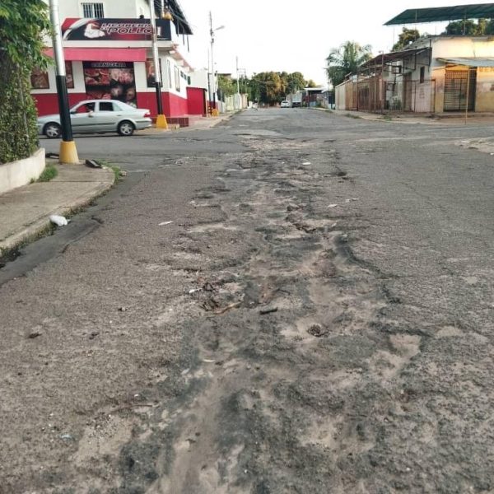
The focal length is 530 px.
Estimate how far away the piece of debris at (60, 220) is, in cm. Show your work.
Edges: (48, 217), (68, 224)
Real span: about 25.0 cm
Span in the image = sqrt((68 - 48)^2 + (224 - 217)^2) = 21 px
Distance from the camera = focal length * real span / span in the image = 530 * 25.0 / 21 = 631.0 cm
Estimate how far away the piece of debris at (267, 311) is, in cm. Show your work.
Edges: (259, 312), (278, 308)
Real span: about 12.9 cm
Span in the image = sqrt((278 - 259)^2 + (312 - 308)^2) = 19 px
Distance from the camera = focal length * real span / span in the image = 530 * 12.9 / 19 = 359.8 cm
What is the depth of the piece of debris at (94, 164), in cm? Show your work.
Edges: (84, 162), (102, 166)
Real span: about 38.7 cm
Span in the image = sqrt((102 - 84)^2 + (166 - 162)^2) = 18 px
Distance from the camera = focal length * real span / span in the image = 530 * 38.7 / 18 = 1139.5 cm
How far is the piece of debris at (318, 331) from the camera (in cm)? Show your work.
Edges: (306, 331), (326, 331)
Real span: about 12.1 cm
Span in the image = 326 - 306 = 20 px
Distance from the camera = focal length * real span / span in the image = 530 * 12.1 / 20 = 320.6 cm
